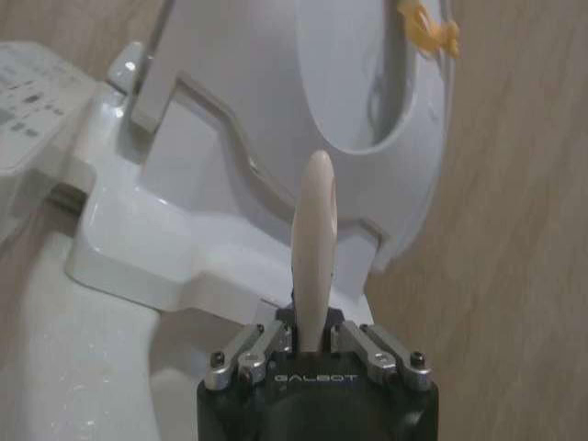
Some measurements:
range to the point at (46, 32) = 453 millimeters
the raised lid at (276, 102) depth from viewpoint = 289 millimeters
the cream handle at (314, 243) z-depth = 155 millimeters
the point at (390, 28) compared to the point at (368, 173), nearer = the point at (368, 173)
